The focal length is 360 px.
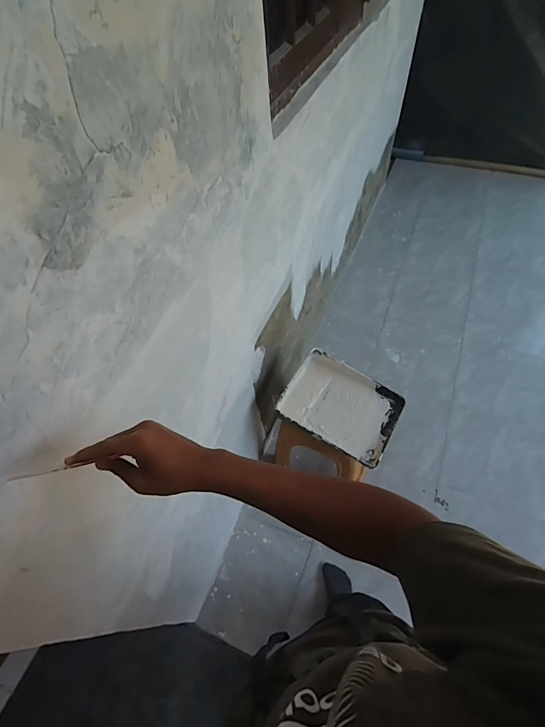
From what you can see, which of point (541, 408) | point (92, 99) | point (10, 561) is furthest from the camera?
point (541, 408)

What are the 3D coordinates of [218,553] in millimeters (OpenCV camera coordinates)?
(-192, 681, 1305)

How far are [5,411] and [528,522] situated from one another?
165.5cm

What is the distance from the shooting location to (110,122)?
37.7 centimetres

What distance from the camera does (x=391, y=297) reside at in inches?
77.00

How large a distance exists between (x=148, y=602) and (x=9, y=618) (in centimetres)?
45.3

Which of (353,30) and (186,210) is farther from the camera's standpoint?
(353,30)

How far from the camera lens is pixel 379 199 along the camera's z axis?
2333 millimetres

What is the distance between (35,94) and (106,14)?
0.379 feet

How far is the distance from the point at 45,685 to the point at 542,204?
130.68 inches

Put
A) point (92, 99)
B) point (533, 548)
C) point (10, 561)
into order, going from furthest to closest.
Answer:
point (533, 548) > point (10, 561) > point (92, 99)

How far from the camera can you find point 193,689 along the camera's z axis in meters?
1.223

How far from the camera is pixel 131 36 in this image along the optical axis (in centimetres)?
37.1

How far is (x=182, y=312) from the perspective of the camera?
62.6 cm

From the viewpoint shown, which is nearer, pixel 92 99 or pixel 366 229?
pixel 92 99

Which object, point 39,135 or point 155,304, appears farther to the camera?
point 155,304

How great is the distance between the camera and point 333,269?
1.751 meters

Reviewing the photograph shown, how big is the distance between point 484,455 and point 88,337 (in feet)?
5.200

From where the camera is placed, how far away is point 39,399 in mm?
401

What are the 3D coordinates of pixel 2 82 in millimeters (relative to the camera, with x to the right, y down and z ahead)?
(-208, -216, 280)

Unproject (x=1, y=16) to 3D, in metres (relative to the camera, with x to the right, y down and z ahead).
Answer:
(-0.199, -0.254, 0.267)

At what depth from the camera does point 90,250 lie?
40.5cm

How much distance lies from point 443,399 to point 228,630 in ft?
4.092
